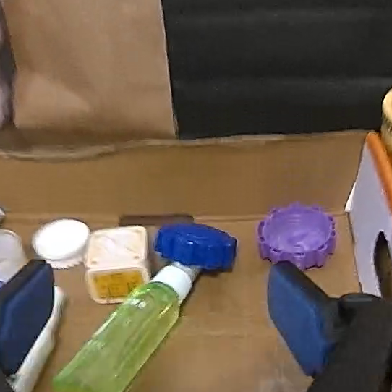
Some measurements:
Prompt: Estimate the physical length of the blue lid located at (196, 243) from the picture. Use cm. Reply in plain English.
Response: The longest measurement of the blue lid located at (196, 243) is around 5.3cm.

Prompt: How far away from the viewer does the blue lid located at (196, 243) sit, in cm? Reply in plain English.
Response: The blue lid located at (196, 243) appears at a camera distance of 33.7cm.

